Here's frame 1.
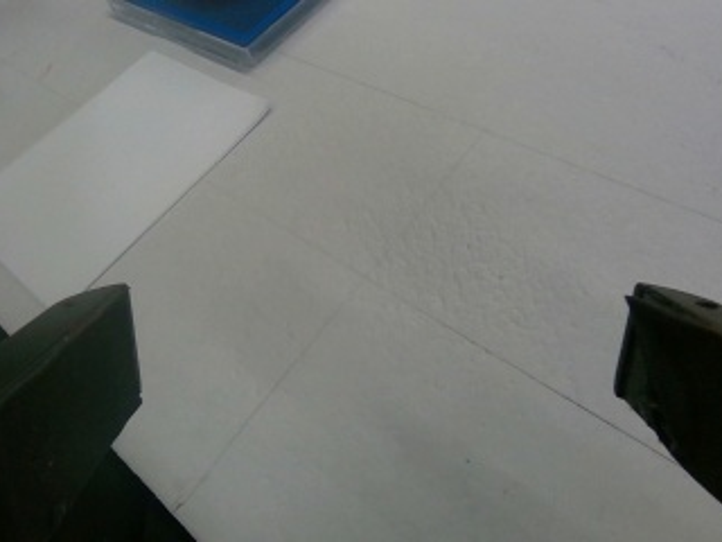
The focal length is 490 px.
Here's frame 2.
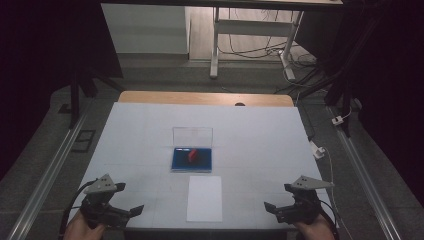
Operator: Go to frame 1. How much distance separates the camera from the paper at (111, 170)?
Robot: Roughly 24.5 centimeters
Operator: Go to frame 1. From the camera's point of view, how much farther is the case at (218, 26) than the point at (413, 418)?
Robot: Roughly 10.7 centimeters
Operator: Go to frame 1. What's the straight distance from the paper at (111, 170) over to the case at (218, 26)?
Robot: Roughly 10.4 centimeters
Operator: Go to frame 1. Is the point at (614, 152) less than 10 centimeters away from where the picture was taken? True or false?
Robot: False
